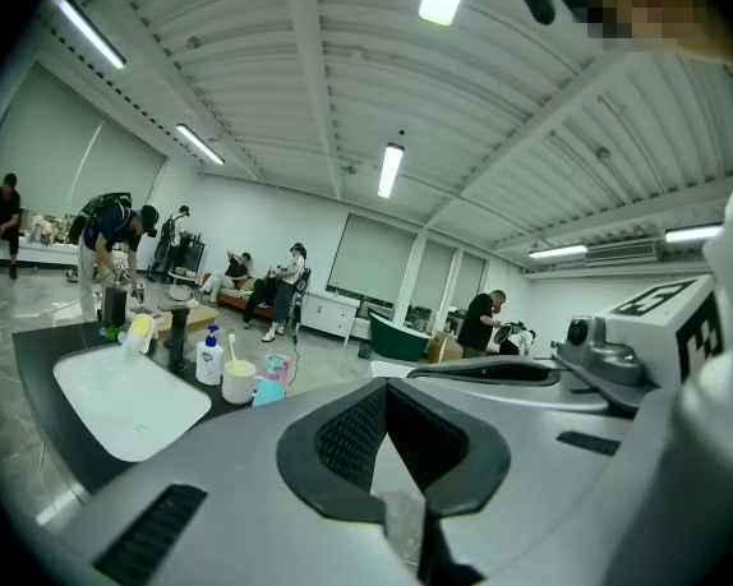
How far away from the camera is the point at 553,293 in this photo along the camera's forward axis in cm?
327.6

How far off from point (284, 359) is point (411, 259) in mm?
3797

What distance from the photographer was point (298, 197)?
3.763 meters

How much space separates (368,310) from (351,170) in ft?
8.473

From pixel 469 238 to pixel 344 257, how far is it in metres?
2.704

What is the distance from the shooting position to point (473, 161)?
1765mm

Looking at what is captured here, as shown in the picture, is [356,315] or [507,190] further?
[356,315]

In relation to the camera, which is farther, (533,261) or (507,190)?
(533,261)

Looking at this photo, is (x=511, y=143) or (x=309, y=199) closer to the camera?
(x=511, y=143)

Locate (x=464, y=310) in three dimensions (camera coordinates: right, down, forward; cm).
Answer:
(220.2, 41.8, 403.8)

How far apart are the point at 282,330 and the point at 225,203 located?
3269 millimetres

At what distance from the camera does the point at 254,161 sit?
123.04 inches

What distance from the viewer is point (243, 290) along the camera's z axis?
326.8 centimetres

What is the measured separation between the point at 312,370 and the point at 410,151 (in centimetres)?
289.1

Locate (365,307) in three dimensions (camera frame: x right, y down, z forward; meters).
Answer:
(-0.014, 0.287, 3.919)

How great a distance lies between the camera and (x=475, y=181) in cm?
188.5

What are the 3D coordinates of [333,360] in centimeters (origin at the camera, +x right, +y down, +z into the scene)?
(-45.9, 94.5, 261.6)

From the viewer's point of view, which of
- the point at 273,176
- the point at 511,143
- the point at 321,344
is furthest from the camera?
the point at 273,176

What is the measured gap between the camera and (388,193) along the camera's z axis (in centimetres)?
259.6

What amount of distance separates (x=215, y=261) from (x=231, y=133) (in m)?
2.574

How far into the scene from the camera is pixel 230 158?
2994 millimetres

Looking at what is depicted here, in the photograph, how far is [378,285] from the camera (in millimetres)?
3930

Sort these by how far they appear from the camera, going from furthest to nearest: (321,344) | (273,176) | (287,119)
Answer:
(273,176) → (321,344) → (287,119)
